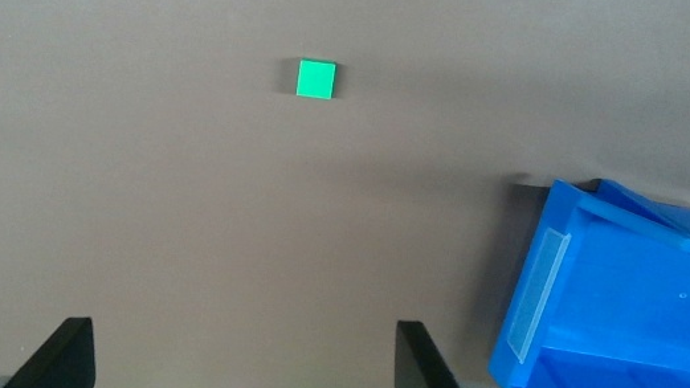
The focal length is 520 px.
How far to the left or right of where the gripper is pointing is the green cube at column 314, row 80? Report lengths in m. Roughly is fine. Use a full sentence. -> Lining my fingers up with the green cube at column 314, row 80 takes a sideways move of 0.05 m to the right.
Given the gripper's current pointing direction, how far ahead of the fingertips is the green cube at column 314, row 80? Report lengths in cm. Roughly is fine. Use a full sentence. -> Looking down the gripper's axis, the fingertips are behind the green cube at column 314, row 80 by 37 cm.
